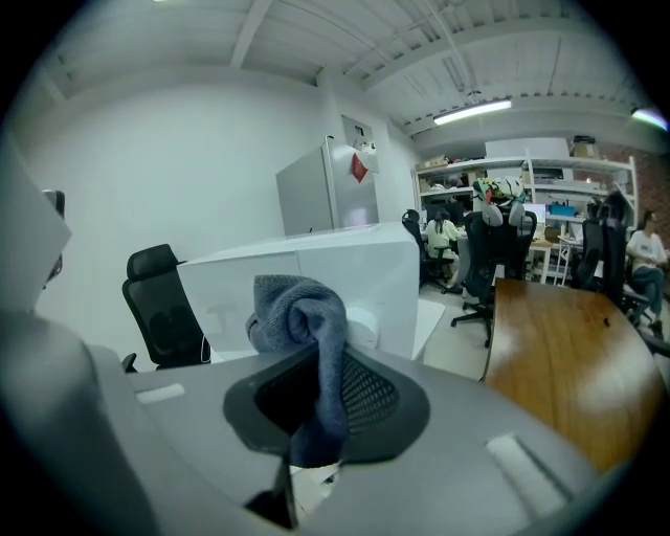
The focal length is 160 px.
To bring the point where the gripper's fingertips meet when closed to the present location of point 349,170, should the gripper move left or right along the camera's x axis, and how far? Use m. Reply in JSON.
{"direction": "right", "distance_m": 0.093}

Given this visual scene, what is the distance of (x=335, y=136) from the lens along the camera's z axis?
51.02 inches

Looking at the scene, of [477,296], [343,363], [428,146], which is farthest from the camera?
[428,146]

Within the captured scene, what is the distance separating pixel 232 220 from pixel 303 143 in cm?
95.3

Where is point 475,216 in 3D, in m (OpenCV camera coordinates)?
(0.946, -0.333, 0.822)

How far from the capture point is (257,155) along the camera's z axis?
1024 mm

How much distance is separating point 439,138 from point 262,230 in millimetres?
3529

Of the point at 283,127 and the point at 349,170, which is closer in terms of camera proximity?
the point at 349,170

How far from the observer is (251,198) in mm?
1066

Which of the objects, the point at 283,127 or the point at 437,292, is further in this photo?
the point at 437,292

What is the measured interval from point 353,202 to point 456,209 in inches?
83.60

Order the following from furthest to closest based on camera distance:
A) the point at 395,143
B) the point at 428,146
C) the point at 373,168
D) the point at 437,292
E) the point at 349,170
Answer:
the point at 428,146, the point at 395,143, the point at 437,292, the point at 373,168, the point at 349,170

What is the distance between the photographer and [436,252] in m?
1.84

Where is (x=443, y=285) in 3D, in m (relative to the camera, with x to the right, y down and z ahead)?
(1.578, 0.283, 2.018)

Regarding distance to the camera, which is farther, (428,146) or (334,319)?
(428,146)

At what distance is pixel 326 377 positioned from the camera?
0.09 meters

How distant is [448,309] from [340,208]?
165.5 cm

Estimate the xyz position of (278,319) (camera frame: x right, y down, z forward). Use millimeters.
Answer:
(-38, 37, 102)

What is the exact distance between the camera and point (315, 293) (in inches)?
4.12

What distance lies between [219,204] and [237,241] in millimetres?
295

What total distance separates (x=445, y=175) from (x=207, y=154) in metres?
3.62

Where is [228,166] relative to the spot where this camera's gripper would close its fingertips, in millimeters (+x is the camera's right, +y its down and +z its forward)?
(-768, -778, 808)

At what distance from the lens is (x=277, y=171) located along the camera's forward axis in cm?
115.4

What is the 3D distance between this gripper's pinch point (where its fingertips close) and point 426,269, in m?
2.40

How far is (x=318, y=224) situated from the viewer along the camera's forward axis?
92.7 cm

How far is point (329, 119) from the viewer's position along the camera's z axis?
1267mm

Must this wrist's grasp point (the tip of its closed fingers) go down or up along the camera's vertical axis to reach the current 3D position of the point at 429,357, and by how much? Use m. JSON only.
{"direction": "down", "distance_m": 0.679}
